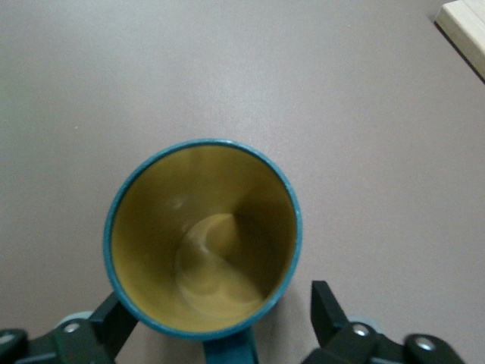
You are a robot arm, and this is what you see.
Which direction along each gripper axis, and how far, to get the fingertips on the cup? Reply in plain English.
2.0 cm to the left, 2.1 cm up and 4.6 cm forward in the hand's frame.

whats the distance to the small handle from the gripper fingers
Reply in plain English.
It measures 5.4 cm.

